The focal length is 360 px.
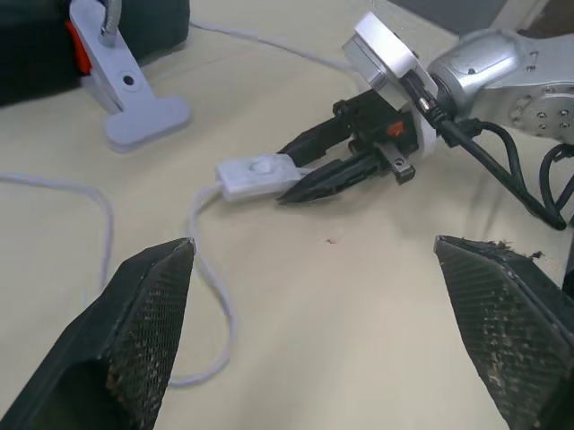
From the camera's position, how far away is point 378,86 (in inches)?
8.65

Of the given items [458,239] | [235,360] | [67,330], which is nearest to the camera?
[67,330]

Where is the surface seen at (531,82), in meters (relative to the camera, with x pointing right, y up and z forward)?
(0.158, 0.087, 0.226)

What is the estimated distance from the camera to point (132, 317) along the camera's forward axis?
0.205ft

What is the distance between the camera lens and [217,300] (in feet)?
0.71

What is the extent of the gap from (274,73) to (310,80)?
4.0 centimetres

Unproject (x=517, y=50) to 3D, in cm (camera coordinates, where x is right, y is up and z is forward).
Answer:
(15.5, 11.2, 23.5)

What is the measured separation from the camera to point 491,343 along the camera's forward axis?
0.07m

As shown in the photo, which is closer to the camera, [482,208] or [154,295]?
[154,295]

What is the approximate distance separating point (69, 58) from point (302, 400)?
310mm

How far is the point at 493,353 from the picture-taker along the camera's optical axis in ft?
0.24

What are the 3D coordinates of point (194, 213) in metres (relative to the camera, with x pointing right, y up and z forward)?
(-0.065, 0.002, 0.250)

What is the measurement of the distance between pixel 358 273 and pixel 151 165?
0.578ft

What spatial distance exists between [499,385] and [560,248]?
0.31 meters

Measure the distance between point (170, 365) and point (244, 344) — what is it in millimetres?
127

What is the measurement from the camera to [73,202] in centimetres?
23.8

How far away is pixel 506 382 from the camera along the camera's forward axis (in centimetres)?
7.1

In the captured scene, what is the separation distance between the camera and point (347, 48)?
222mm

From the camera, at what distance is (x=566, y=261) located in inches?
11.84

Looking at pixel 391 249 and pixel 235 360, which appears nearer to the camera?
pixel 235 360

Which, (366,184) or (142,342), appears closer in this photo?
(142,342)

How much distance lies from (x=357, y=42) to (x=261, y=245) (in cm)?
14.5

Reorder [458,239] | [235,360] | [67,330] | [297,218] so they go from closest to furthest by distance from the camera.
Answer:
1. [67,330]
2. [458,239]
3. [235,360]
4. [297,218]
